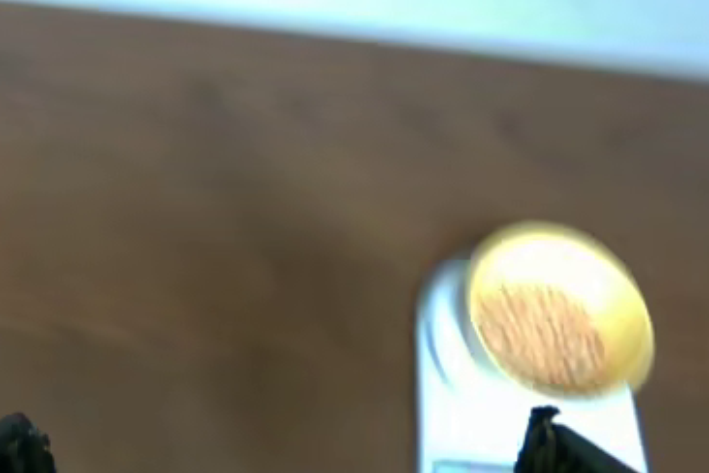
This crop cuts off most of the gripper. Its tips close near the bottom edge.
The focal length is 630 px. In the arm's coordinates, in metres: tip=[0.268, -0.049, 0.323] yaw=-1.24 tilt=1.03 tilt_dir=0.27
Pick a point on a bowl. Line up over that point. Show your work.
Bowl: pixel (634, 338)
Going straight down, the gripper lands: below the picture
Offset right in the picture ≈ 0.250 m
Offset up in the picture ≈ 0.143 m
Picture right, in the arm's axes = (cos(yaw), sin(yaw)) = (cos(-1.24), sin(-1.24)) = (0.325, -0.946)
Picture up, in the arm's axes = (-sin(yaw), cos(yaw)) = (0.946, 0.325)
Move = offset right × picture right + offset up × picture up = 0.250 × (0.325, -0.946) + 0.143 × (0.946, 0.325) = (0.217, -0.190) m
Target = tip + move = (0.268, -0.049) + (0.217, -0.190) = (0.485, -0.239) m
Length of the move = √(0.217² + (-0.190)²) = 0.288 m
Lined up before the move (within 0.02 m)? 0.288 ≥ 0.02, so no
